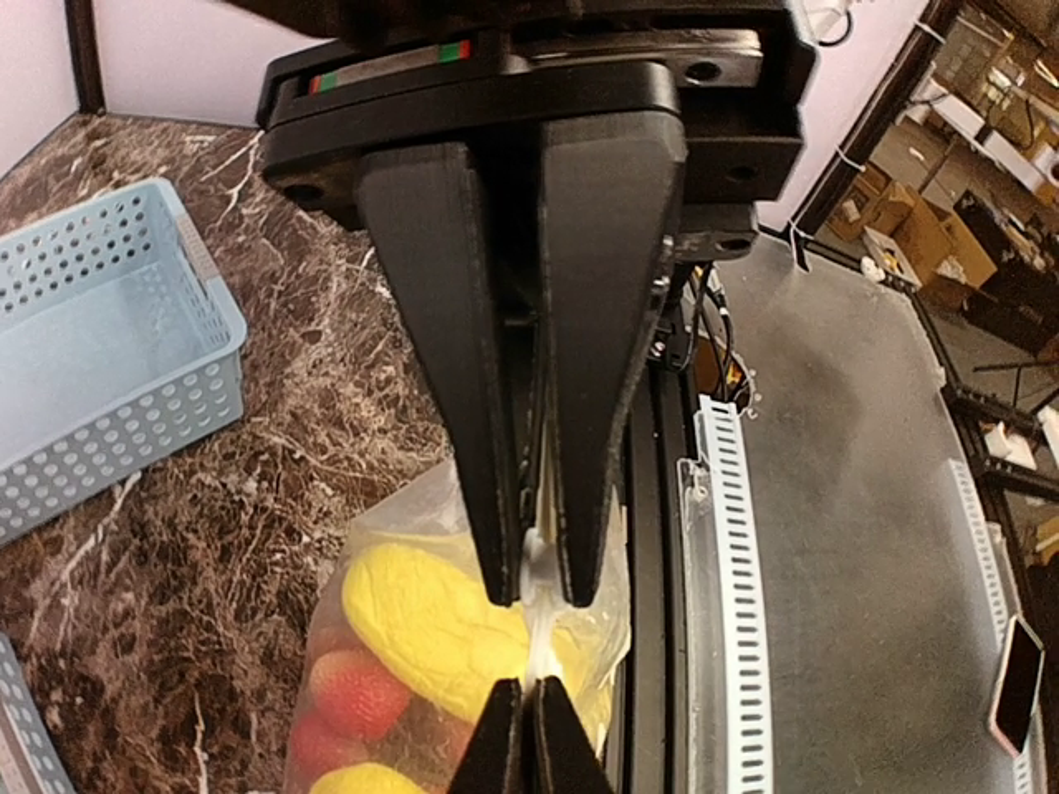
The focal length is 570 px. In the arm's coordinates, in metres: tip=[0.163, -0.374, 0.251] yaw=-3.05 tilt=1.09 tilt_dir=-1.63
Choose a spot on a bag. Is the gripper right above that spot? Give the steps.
Bag: pixel (409, 645)
Where the gripper would land: (529, 700)
Error right in the image: about -0.015 m
Error up in the image: about 0.029 m
Image right, in the arm's axes = (cos(yaw), sin(yaw)) = (cos(-3.05), sin(-3.05)) = (-0.996, -0.091)
Image up, in the arm's axes = (-sin(yaw), cos(yaw)) = (0.091, -0.996)
Move = error right * image right + error up * image up = -0.015 * (-0.996, -0.091) + 0.029 * (0.091, -0.996) = (0.018, -0.028) m
Goal = tip + move = (0.163, -0.374) + (0.018, -0.028) = (0.181, -0.402) m
Distance to move = sqrt(0.018^2 + (-0.028)^2) = 0.033 m
Lined up (within 0.02 m)? 0.033 >= 0.02, so no
